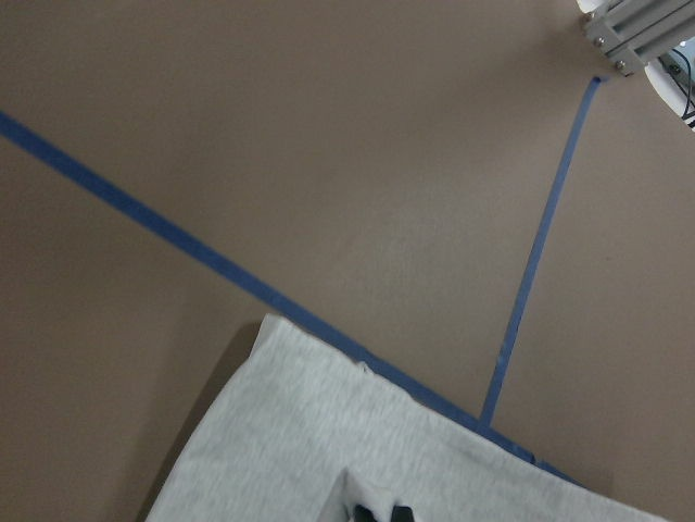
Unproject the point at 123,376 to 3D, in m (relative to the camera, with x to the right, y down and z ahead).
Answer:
(-0.113, 0.057, 0.253)

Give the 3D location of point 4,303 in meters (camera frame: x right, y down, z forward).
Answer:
(-0.162, 0.019, 0.237)

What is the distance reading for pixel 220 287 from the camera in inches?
11.18

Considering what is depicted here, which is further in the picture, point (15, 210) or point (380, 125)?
point (380, 125)

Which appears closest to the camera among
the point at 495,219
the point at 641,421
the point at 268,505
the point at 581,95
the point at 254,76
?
the point at 268,505

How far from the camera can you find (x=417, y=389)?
0.327 metres

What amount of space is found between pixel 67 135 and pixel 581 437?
1.309 feet

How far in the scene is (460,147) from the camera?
0.386m

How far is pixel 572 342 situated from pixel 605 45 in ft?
0.936

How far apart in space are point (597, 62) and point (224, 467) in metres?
0.482

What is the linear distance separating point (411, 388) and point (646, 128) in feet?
1.248

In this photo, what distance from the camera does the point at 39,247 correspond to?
0.249 m

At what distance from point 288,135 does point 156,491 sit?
21.5 centimetres

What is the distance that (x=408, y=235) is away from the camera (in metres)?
0.349

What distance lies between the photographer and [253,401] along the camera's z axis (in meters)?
0.275

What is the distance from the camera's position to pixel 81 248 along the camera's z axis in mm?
257

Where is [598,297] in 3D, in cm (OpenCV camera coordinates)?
(21.0, 2.8, 42.3)

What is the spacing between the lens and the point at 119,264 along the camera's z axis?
0.263 metres

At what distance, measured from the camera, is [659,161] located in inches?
19.77

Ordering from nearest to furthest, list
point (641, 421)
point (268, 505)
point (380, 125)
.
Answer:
point (268, 505), point (380, 125), point (641, 421)

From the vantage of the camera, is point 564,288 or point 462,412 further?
point 564,288

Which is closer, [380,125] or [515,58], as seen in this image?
[380,125]

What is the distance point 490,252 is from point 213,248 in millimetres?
205
